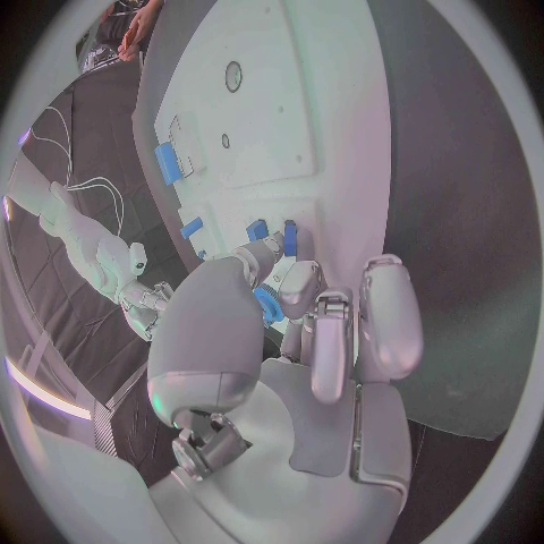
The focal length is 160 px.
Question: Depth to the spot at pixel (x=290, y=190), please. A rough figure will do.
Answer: ~5 in

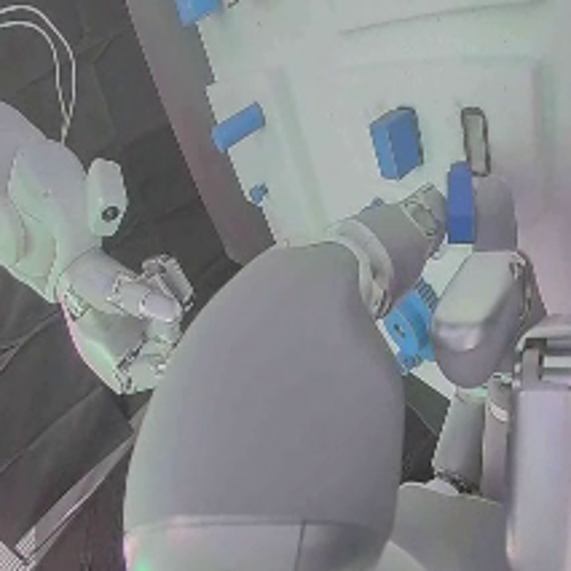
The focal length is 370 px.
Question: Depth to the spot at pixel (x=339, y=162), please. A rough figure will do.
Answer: ~9 in

